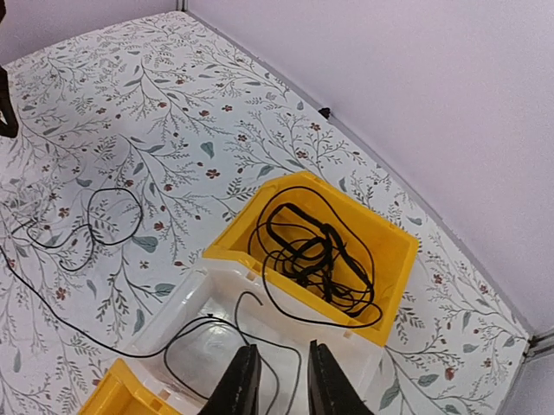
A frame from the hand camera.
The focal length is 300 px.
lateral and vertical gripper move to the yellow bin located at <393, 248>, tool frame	right: 11.4 centimeters; down: 7.0 centimeters
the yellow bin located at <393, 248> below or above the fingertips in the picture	above
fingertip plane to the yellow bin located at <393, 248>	17.1 centimeters
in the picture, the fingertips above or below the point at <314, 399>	above
